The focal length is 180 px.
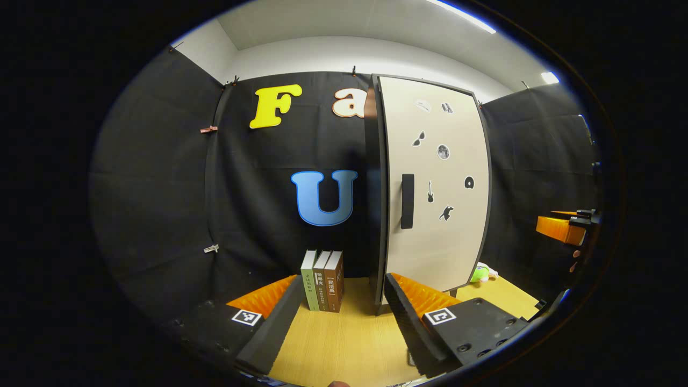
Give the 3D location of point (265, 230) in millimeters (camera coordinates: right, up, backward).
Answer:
(-398, -198, -797)

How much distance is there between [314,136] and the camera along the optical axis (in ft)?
2.66

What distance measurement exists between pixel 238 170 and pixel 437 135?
0.85m

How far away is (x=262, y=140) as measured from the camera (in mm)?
760

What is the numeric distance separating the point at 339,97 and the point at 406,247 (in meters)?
0.89

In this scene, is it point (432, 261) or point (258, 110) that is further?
point (258, 110)

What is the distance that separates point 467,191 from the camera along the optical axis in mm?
409

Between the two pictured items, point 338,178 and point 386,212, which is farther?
point 338,178

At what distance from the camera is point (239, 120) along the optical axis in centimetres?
71.0

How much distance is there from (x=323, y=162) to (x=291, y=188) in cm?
21.9

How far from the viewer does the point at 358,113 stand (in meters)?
0.81

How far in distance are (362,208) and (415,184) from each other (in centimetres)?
46.3

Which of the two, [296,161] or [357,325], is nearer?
[357,325]

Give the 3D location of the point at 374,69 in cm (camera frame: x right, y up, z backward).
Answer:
(19.4, 91.3, -79.5)

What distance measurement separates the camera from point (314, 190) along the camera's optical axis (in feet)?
2.72

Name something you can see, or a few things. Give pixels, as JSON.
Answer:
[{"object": "small green toy", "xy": [480, 274]}]

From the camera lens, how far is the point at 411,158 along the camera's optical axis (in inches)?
16.14

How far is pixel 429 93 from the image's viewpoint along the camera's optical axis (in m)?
0.39
